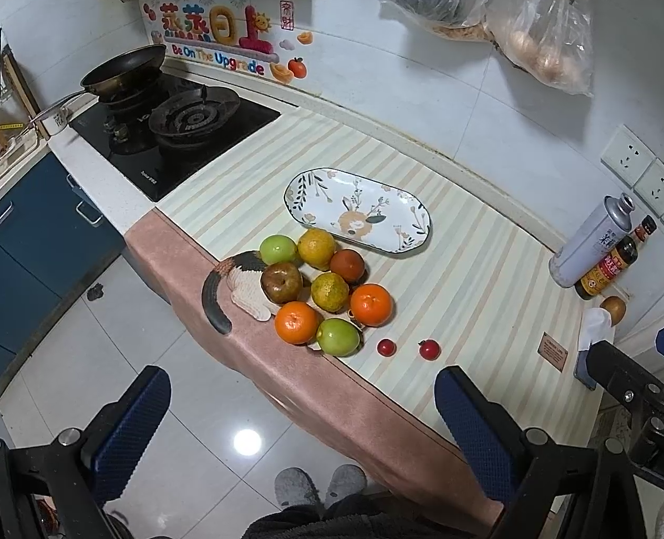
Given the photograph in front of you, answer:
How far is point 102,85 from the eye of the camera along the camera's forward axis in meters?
0.662

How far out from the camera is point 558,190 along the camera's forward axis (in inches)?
20.44

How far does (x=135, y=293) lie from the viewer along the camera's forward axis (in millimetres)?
1302

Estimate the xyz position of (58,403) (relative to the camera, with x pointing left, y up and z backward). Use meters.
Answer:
(1.231, -0.622, -0.979)

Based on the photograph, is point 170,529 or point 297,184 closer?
point 297,184

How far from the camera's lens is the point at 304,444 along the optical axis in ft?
3.480

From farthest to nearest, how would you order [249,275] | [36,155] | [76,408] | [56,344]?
[56,344], [76,408], [36,155], [249,275]

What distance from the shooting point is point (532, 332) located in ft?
1.669

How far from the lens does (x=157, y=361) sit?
3.797ft

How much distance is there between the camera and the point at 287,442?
1058 millimetres

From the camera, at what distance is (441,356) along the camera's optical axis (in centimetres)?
47.9

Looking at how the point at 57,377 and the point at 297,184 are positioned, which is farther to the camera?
the point at 57,377

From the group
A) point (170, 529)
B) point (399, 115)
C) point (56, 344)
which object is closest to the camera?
point (399, 115)

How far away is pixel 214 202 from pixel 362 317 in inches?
14.48

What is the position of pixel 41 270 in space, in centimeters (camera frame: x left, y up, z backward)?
(123.4, 0.0, -96.5)

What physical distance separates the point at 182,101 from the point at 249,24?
0.288m

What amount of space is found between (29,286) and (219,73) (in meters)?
1.184

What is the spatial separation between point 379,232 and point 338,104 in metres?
0.380

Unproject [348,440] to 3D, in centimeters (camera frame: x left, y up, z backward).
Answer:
(-2.8, -24.5, -41.8)

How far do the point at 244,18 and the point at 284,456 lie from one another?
1.418m

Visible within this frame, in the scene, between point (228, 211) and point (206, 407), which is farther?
point (206, 407)

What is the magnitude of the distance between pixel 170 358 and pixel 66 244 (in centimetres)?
69.2

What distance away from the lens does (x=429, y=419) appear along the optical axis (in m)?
0.427
